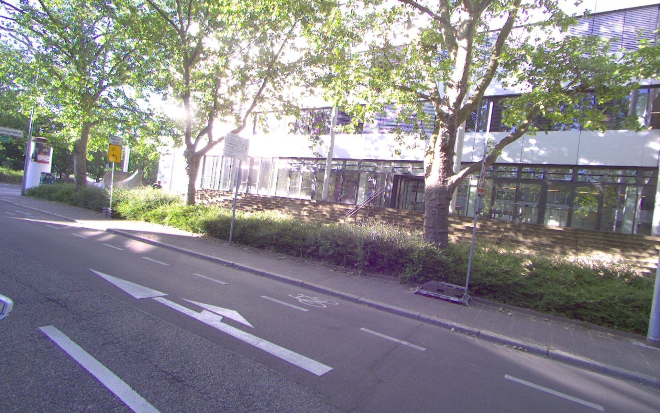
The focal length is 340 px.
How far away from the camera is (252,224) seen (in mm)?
11690

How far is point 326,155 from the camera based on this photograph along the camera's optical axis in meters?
25.2

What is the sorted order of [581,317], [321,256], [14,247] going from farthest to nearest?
[321,256] > [14,247] > [581,317]

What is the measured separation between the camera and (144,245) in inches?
400

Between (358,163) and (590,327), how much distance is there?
23923 millimetres

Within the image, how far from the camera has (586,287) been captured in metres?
7.11

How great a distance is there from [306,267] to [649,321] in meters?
7.10

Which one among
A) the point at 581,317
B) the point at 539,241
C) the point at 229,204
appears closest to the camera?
the point at 581,317

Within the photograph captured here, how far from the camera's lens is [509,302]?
7.18 metres

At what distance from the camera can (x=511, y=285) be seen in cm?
722

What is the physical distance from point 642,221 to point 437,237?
52.1 feet

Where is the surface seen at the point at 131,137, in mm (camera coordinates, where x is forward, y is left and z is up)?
(20913, 12318, 4634)

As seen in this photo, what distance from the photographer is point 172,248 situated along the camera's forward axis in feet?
32.8

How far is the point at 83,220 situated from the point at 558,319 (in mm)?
16198

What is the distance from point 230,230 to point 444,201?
23.8 ft

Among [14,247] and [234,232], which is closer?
[14,247]

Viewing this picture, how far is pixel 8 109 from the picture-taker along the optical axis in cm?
3764

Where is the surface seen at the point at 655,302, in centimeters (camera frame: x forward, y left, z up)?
(595, -569, -147)

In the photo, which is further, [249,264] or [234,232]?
[234,232]

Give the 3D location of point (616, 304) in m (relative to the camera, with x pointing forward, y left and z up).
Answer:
(6.48, -5.44, -1.62)

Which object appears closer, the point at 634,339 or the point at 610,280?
the point at 634,339

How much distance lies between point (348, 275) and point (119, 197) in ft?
41.4

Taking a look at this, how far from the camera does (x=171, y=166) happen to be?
3552cm
